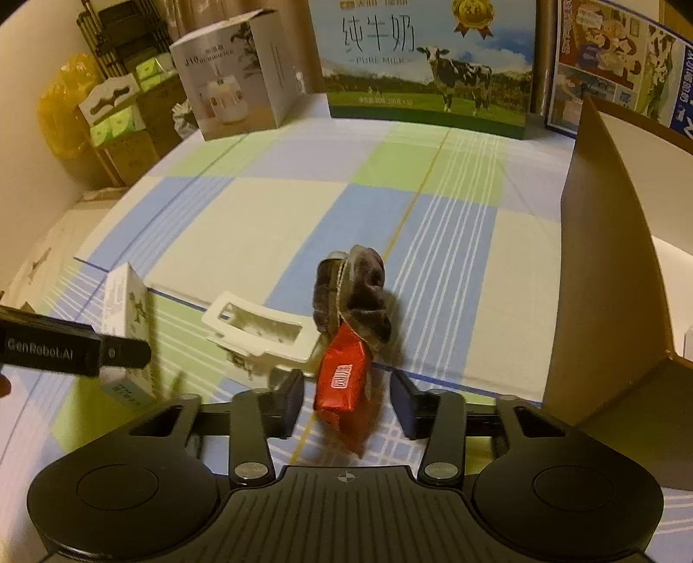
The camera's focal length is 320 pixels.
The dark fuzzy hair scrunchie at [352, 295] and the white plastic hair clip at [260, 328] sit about 2.8 inches from each other.
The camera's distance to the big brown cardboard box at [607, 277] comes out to 4.3 inches.
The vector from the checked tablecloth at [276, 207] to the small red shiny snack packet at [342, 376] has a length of 8.2 inches.
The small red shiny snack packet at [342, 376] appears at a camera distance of 6.0 inches.
